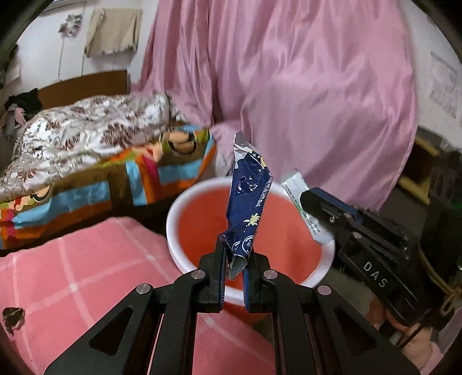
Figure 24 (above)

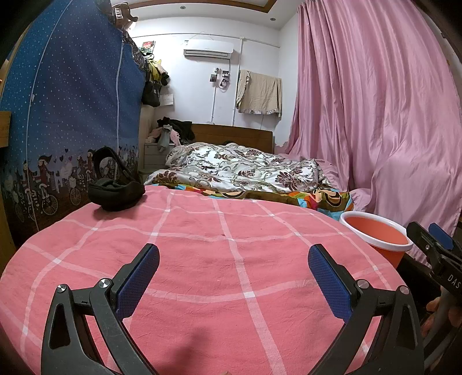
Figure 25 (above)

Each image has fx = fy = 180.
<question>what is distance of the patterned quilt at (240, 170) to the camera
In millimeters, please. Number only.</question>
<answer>1196</answer>
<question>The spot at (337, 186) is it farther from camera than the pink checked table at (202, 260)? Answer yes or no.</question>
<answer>Yes</answer>
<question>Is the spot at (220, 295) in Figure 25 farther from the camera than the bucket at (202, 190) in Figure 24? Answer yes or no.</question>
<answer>No</answer>
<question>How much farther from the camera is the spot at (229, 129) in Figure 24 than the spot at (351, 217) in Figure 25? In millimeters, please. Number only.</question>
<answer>136</answer>
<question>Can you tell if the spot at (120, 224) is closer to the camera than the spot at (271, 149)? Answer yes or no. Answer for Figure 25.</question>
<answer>Yes</answer>
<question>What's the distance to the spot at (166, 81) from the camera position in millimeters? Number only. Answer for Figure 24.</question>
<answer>1149</answer>
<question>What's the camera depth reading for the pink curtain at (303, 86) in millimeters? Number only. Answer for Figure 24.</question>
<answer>403</answer>
